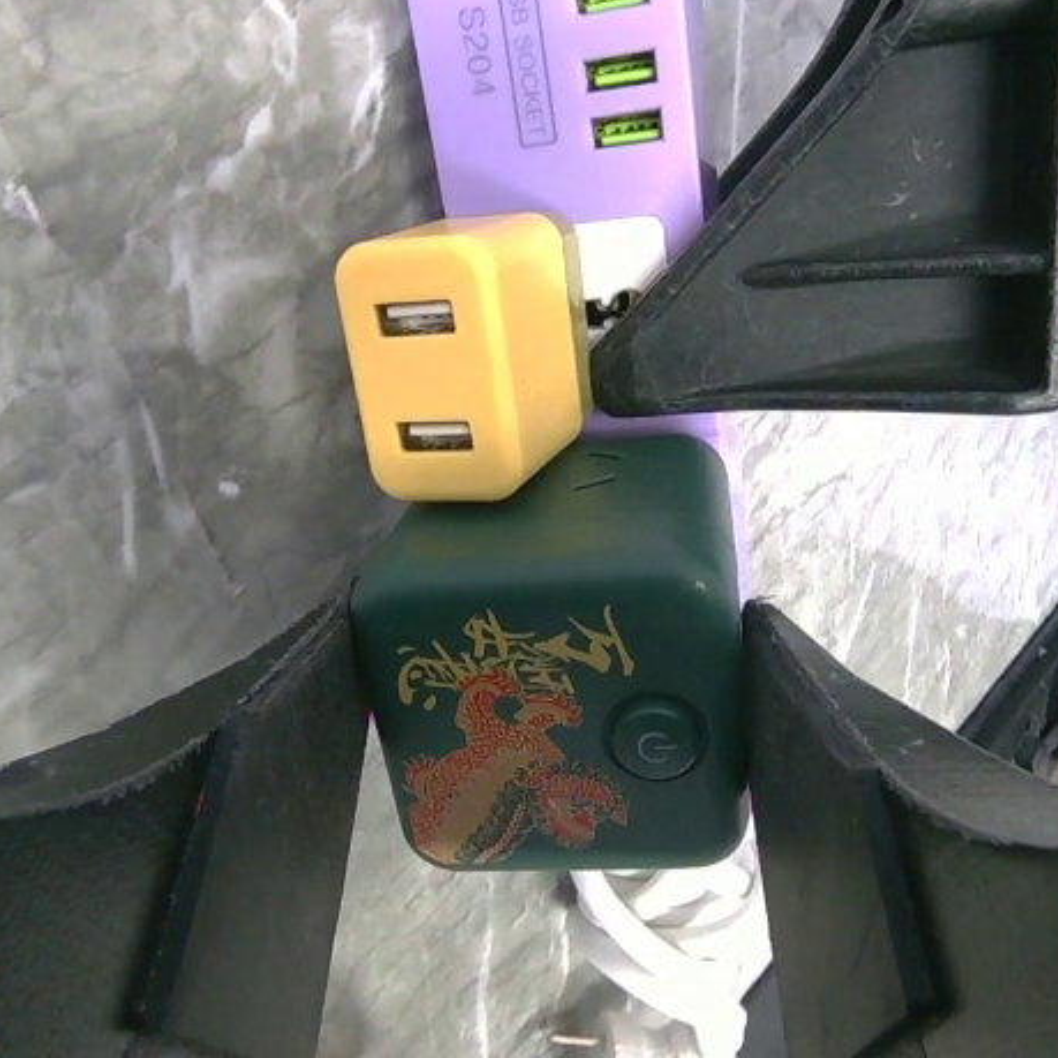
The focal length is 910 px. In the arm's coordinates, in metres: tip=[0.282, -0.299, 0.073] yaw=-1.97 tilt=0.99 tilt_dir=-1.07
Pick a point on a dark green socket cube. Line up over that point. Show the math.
Dark green socket cube: pixel (549, 632)
Going straight down, the gripper lands at: (564, 617)
Offset right in the picture ≈ -0.017 m
Offset up in the picture ≈ 0.005 m
Picture right, in the arm's axes = (cos(yaw), sin(yaw)) = (cos(-1.97), sin(-1.97)) = (-0.389, -0.921)
Picture up, in the arm's axes = (-sin(yaw), cos(yaw)) = (0.921, -0.389)
Move = offset right × picture right + offset up × picture up = -0.017 × (-0.389, -0.921) + 0.005 × (0.921, -0.389) = (0.011, 0.014) m
New position = tip + move = (0.282, -0.299) + (0.011, 0.014) = (0.293, -0.285) m
Distance to move = √(0.011² + 0.014²) = 0.018 m
Lined up before moving (within 0.02 m)? 0.018 < 0.02, so yes
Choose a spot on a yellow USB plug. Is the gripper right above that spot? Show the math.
Yellow USB plug: pixel (462, 310)
Going straight down, the gripper lands at: (564, 617)
Offset right in the picture ≈ -0.018 m
Offset up in the picture ≈ 0.049 m
Picture right, in the arm's axes = (cos(yaw), sin(yaw)) = (cos(-1.97), sin(-1.97)) = (-0.389, -0.921)
Picture up, in the arm's axes = (-sin(yaw), cos(yaw)) = (0.921, -0.389)
Move = offset right × picture right + offset up × picture up = -0.018 × (-0.389, -0.921) + 0.049 × (0.921, -0.389) = (0.052, -0.002) m
New position = tip + move = (0.282, -0.299) + (0.052, -0.002) = (0.334, -0.301) m
Distance to move = √(0.052² + (-0.002)²) = 0.052 m
Lined up (within 0.02 m)? 0.052 ≥ 0.02, so no
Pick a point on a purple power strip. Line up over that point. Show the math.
Purple power strip: pixel (503, 38)
Going straight down, the gripper lands at: (564, 617)
Offset right in the picture ≈ 0.008 m, after correcting for the viewing angle (in raw pixels, the point is left of the landing spot)
Offset up in the picture ≈ 0.098 m
Picture right, in the arm's axes = (cos(yaw), sin(yaw)) = (cos(-1.97), sin(-1.97)) = (-0.389, -0.921)
Picture up, in the arm's axes = (-sin(yaw), cos(yaw)) = (0.921, -0.389)
Move = offset right × picture right + offset up × picture up = 0.008 × (-0.389, -0.921) + 0.098 × (0.921, -0.389) = (0.087, -0.045) m
New position = tip + move = (0.282, -0.299) + (0.087, -0.045) = (0.369, -0.344) m
Distance to move = √(0.087² + (-0.045)²) = 0.098 m
Lined up before moving (within 0.02 m)? 0.098 ≥ 0.02, so no
